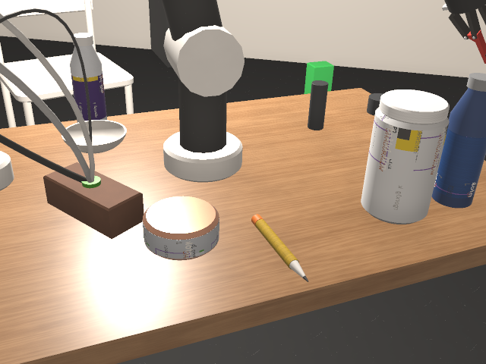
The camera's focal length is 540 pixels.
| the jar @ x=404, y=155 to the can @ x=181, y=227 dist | 26.2 cm |
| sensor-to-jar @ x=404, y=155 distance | 60.5 cm |
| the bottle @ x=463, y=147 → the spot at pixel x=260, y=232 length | 27.0 cm |
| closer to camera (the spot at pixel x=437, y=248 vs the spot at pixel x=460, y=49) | the spot at pixel x=437, y=248 |
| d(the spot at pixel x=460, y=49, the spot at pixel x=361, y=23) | 68.8 cm |
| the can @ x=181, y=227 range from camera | 57.3 cm |
